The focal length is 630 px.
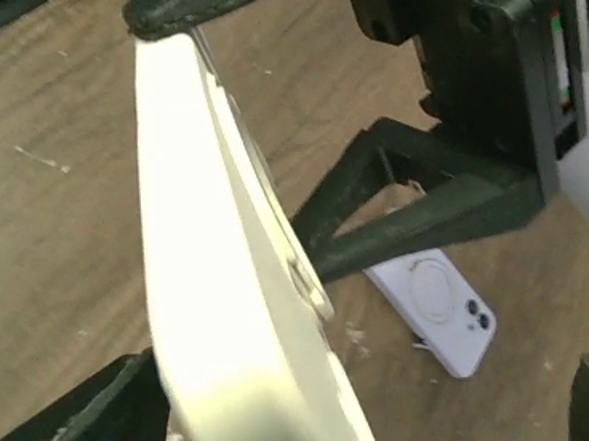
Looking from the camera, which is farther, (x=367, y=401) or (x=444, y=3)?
(x=367, y=401)

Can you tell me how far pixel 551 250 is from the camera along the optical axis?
678mm

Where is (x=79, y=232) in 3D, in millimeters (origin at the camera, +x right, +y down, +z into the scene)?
(-132, 7, 405)

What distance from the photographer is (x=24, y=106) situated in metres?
0.406

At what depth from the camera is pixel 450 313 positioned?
1.795ft

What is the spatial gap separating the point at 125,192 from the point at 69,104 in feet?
0.222

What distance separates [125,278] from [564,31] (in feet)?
1.076

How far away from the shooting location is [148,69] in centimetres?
11.7

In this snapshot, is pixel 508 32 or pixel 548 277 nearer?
pixel 508 32

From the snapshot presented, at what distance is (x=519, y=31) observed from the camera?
136mm

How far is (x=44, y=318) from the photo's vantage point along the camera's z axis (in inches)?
15.07

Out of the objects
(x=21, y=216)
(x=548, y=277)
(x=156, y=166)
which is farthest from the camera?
(x=548, y=277)

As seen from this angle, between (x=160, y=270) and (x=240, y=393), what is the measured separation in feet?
0.066

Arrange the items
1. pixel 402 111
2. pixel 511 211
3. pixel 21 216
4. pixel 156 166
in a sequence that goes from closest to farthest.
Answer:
pixel 156 166
pixel 511 211
pixel 21 216
pixel 402 111

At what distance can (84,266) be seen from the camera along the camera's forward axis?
40.2cm

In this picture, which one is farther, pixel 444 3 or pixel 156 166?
pixel 444 3

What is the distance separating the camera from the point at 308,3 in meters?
0.567

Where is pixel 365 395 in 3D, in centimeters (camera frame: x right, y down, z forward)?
(5.6, 13.5, 49.0)

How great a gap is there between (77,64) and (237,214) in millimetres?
382

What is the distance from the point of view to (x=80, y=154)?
0.418 metres

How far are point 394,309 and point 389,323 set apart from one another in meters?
0.014

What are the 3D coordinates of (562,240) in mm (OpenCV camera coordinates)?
(310, 24, 695)

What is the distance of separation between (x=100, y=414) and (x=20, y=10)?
40.9cm
